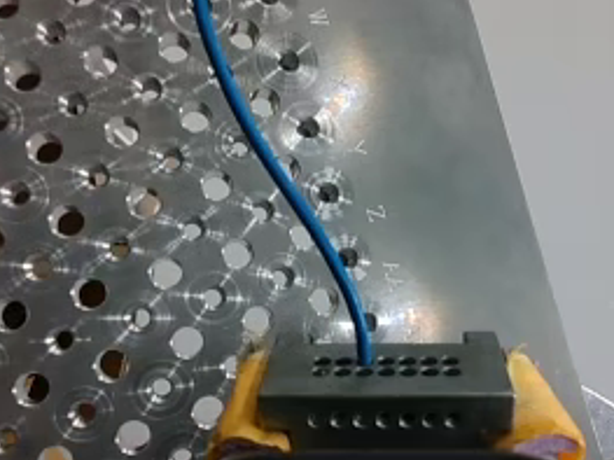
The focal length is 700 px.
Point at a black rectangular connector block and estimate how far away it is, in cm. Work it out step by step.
Pixel: (428, 400)
Edge pixels: (259, 393), (509, 389)
Apparent size = sqrt((509 - 259)^2 + (393 - 389)^2) = 250 px
True size ≈ 3.8 cm
Distance = focal length * true size / apparent size = 700 * 3.8 / 250 = 10.6 cm
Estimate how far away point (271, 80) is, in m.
0.204
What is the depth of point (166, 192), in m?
0.194
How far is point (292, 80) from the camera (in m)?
0.205
